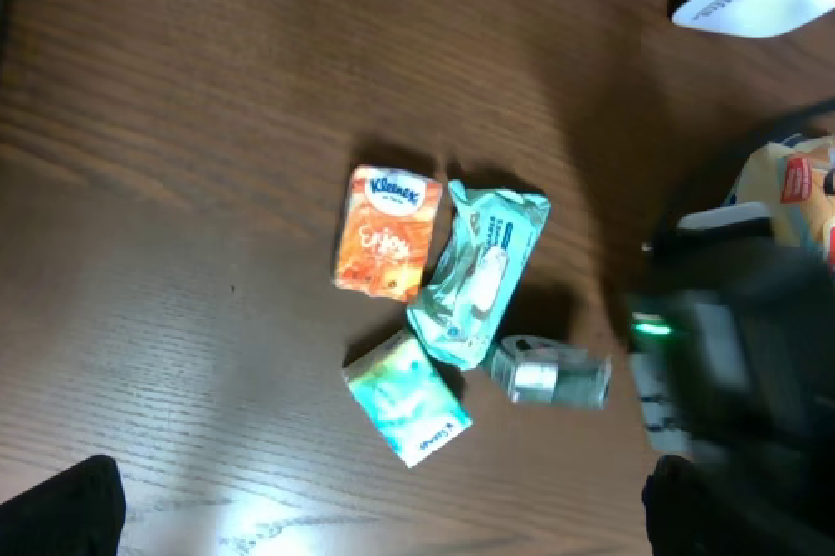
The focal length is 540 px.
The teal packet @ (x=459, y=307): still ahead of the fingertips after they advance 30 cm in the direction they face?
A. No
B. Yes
A
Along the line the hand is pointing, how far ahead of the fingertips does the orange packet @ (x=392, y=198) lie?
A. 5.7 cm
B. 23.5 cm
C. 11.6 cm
B
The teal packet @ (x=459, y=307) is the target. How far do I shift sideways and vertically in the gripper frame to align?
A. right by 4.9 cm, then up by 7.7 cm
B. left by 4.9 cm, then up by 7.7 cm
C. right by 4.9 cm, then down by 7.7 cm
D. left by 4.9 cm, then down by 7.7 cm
C
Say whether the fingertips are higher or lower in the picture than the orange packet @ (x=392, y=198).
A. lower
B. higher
A
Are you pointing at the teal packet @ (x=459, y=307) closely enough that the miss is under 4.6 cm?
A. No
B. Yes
A
